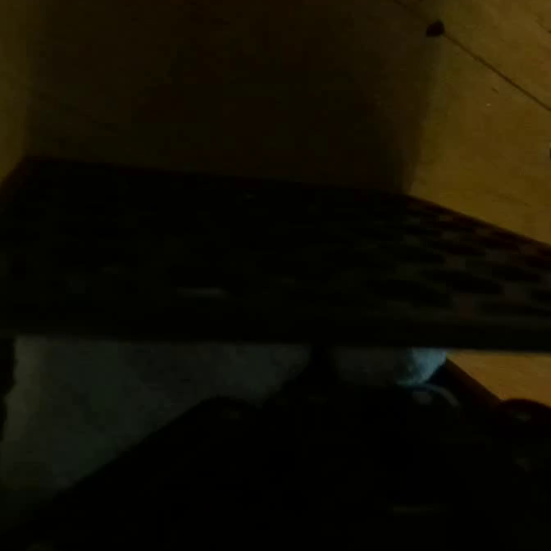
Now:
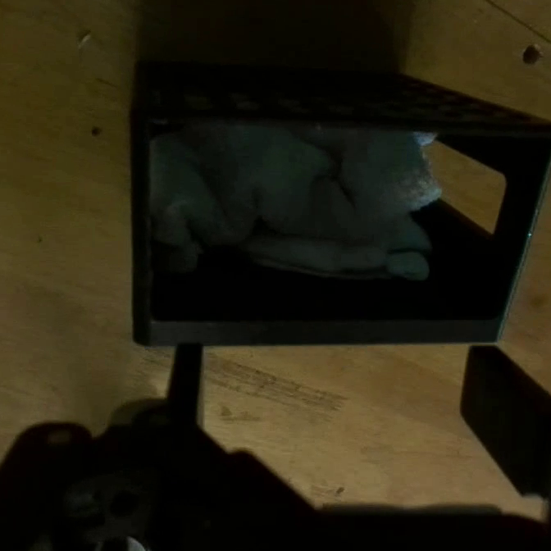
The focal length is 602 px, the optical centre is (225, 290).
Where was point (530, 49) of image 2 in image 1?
out of view
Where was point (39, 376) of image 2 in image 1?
out of view
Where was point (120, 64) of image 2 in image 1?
out of view
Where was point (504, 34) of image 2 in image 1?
[526, 123]
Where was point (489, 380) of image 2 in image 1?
on the gripper
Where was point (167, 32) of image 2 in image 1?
[45, 109]
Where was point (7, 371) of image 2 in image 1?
out of view
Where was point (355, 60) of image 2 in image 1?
[326, 154]
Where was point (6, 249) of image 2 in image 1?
out of view
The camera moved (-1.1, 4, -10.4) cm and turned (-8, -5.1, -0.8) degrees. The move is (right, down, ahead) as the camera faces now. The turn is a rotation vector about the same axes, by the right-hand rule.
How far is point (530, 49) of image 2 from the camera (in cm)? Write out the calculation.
Match in image 1: out of view, so can't triangulate
Depth ~ 30.7 cm
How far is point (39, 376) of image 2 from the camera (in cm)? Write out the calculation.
Match in image 1: out of view, so can't triangulate
Depth ~ 36.2 cm
